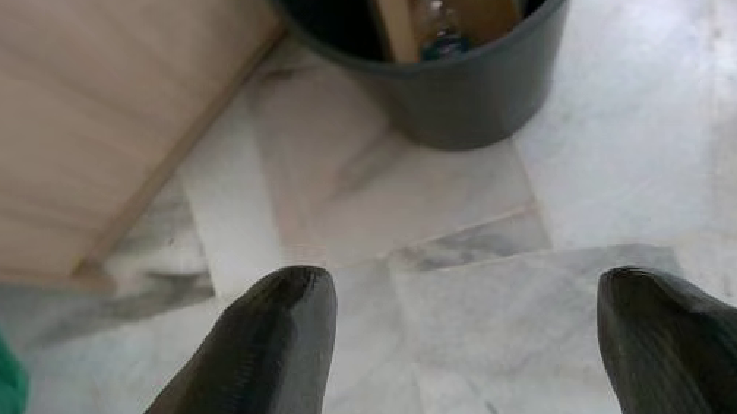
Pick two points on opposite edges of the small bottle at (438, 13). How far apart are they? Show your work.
Real size ≈ 4.5 cm
Edges: (415, 18), (454, 10)
Size in pixels = √((454 − 415)² + (18 − 10)²) = 40 px
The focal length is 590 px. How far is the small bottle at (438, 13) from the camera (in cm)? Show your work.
Distance = focal length × real size ÷ size in pixels = 590 × 4.5 ÷ 40 = 66.4 cm
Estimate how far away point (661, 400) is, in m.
0.078
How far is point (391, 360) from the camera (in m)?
0.704
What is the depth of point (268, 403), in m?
0.063
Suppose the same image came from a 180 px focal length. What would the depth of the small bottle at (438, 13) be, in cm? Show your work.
Distance = focal length × real size ÷ size in pixels = 180 × 4.5 ÷ 40 = 20.2 cm
